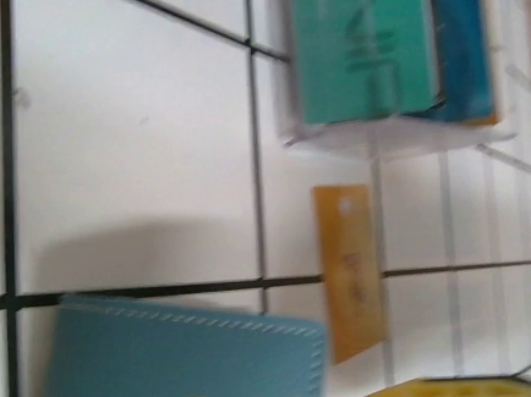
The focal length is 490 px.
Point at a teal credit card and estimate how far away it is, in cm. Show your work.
Location: (360, 1)
Edge pixels: (295, 38), (433, 27)
Size in the image = sqrt((433 - 295)^2 + (38 - 27)^2) = 138 px
Physical size: about 5.7 cm
Depth = focal length * physical size / size in the image = 490 * 5.7 / 138 = 20.2 cm
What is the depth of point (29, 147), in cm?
13.4
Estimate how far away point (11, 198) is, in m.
0.13
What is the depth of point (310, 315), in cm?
22.0
